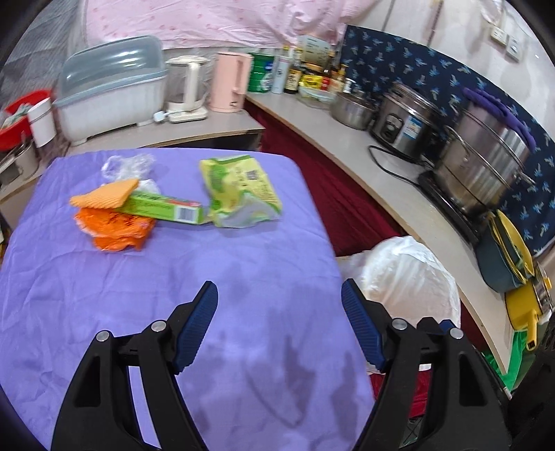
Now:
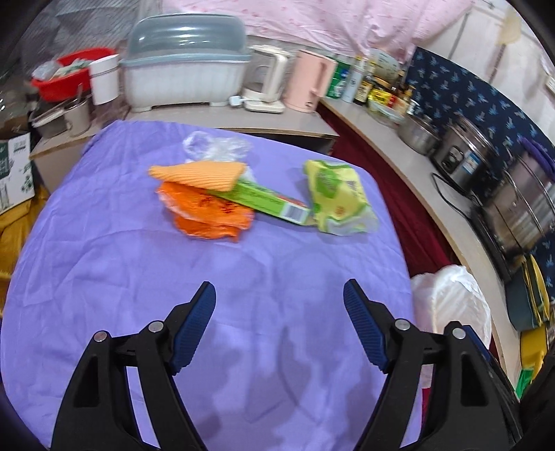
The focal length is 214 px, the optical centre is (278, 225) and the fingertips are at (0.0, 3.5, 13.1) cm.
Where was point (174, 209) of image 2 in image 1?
[85, 230]
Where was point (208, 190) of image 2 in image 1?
[114, 208]
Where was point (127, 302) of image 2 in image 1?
[64, 312]
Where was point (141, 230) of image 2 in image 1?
[71, 253]
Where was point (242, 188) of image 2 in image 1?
[137, 201]
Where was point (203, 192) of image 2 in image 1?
[111, 211]
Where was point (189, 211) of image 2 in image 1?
[97, 230]
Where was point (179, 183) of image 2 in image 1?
[89, 207]
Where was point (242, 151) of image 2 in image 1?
[143, 166]
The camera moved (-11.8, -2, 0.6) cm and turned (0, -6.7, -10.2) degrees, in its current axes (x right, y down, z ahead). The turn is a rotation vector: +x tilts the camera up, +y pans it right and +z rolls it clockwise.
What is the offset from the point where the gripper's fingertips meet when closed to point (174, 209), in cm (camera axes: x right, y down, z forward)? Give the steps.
Match in image 1: (85, 230)
Lens distortion: too large to triangulate
Estimated depth ≈ 23.1 cm
Right of the camera ≈ -12.3 cm
Down from the camera ≈ -1.8 cm
From the fingertips = (right, down, depth) - fingertips = (-12.3, -1.8, 23.1) - (0.0, 3.5, 13.1) = (-12.3, -5.3, 10.0) cm
Between the fingers? no
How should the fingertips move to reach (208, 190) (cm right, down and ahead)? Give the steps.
Match in image 1: (114, 208)
Lens distortion: too large to triangulate
Estimated depth ≈ 28.4 cm
Right of the camera ≈ -9.7 cm
Down from the camera ≈ -4.8 cm
From the fingertips = (right, down, depth) - fingertips = (-9.7, -4.8, 28.4) - (0.0, 3.5, 13.1) = (-9.7, -8.3, 15.3) cm
Between the fingers? no
